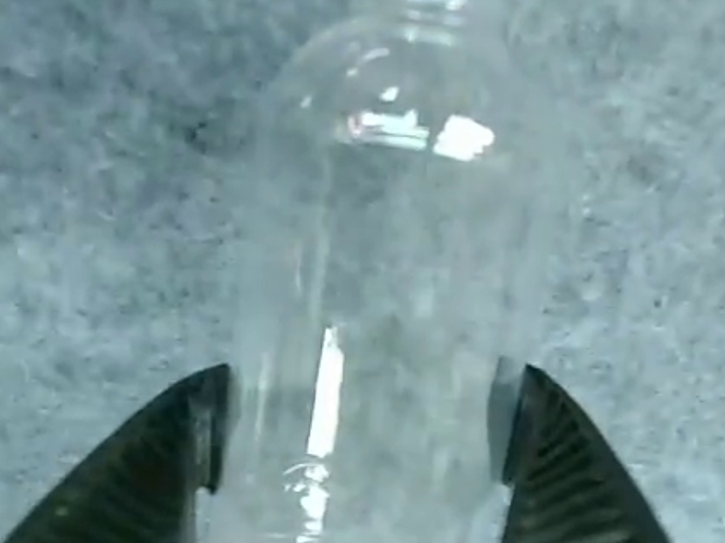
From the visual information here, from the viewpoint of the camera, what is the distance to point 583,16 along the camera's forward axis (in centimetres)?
13.0

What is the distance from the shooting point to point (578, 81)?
134 mm

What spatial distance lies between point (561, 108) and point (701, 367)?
2.42 inches

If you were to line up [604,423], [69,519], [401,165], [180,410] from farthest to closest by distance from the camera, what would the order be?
1. [604,423]
2. [401,165]
3. [180,410]
4. [69,519]

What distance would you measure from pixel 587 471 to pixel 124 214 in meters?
0.090

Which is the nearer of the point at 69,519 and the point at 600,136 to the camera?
the point at 69,519

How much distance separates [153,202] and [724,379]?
0.117 metres

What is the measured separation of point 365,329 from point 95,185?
0.056m

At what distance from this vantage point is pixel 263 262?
142mm

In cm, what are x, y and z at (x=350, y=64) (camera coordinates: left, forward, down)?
(0.2, 13.0, -3.5)

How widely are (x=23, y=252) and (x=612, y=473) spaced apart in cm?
10.8

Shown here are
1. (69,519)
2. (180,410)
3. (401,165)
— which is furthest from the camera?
(401,165)

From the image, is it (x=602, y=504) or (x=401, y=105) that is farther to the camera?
(x=401, y=105)

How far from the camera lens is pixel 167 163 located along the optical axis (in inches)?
5.41

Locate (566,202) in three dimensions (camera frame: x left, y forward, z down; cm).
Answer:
(-3.8, 14.3, -1.3)

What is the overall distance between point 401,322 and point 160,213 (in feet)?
0.160

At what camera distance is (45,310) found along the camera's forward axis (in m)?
0.147

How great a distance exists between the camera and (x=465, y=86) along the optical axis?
5.18 inches

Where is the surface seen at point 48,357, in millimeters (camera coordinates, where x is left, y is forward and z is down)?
(61, 151, 17)

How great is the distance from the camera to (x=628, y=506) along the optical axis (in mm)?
93

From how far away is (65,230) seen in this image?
14.2cm

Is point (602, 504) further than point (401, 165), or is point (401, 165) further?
point (401, 165)

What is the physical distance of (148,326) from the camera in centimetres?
14.9
